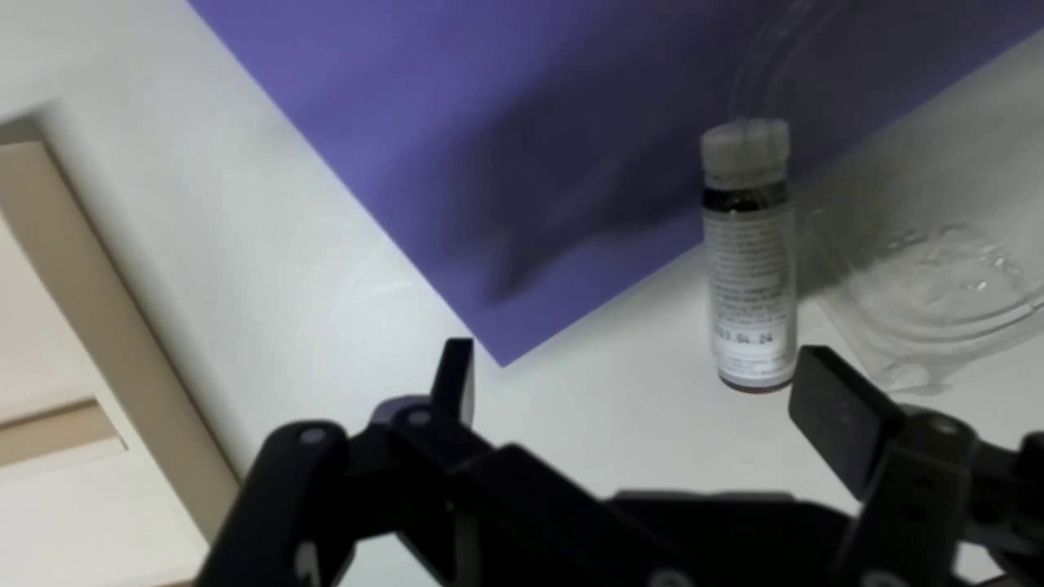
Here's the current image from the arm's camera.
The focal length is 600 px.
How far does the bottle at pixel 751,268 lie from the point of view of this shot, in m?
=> 0.166 m
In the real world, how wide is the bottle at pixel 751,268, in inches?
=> 0.9 in
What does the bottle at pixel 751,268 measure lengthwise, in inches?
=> 3.2 in
